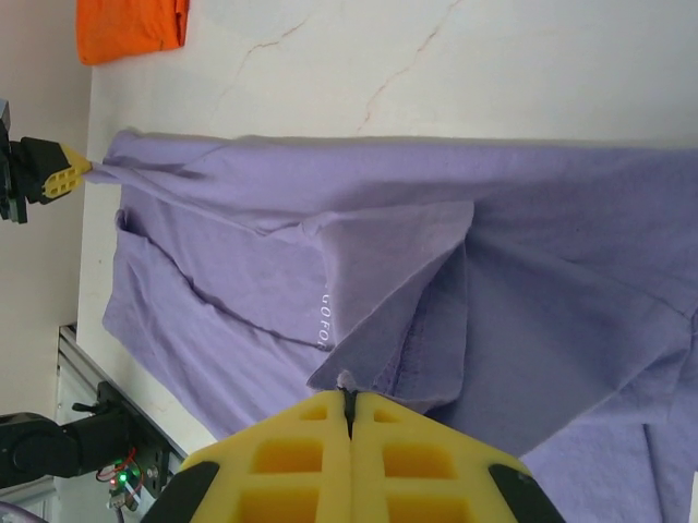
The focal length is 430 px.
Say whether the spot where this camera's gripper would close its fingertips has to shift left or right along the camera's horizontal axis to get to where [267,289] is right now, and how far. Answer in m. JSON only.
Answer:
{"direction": "left", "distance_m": 0.068}

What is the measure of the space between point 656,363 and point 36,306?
2.773ft

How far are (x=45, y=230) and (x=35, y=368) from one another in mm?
245

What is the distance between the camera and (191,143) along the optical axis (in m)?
0.434

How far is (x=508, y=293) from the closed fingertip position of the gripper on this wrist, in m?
0.148

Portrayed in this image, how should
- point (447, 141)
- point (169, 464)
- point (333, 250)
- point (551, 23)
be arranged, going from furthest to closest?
point (169, 464) → point (333, 250) → point (447, 141) → point (551, 23)

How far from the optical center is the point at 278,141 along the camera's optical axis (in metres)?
0.350

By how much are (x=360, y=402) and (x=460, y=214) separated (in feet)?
0.555

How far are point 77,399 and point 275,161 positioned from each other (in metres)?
0.592

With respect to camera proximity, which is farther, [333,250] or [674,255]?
[333,250]

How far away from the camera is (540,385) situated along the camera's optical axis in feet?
0.636

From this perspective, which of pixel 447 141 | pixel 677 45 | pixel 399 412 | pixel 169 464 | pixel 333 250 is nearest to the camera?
pixel 399 412

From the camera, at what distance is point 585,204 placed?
0.657 feet

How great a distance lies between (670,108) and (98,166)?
1.880ft

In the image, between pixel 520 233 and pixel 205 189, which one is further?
pixel 205 189

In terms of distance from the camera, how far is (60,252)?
0.718 metres

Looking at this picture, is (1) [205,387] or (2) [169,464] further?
(2) [169,464]

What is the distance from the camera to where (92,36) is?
56.8 centimetres

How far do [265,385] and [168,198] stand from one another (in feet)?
0.738

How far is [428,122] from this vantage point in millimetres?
257

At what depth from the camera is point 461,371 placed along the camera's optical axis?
0.205 meters

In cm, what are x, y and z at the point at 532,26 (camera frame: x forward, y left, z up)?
(21.5, -9.4, 11.9)

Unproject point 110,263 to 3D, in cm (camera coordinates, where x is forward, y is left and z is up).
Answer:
(59.1, 32.8, -0.2)

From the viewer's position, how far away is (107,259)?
1.958ft

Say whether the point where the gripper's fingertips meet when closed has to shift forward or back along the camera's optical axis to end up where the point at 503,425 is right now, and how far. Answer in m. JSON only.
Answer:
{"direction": "forward", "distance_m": 0.097}

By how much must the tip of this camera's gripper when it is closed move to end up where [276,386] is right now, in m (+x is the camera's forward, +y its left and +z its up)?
(0.257, 0.059, -0.069)

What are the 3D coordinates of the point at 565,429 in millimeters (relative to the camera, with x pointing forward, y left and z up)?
(204, -105, -81)
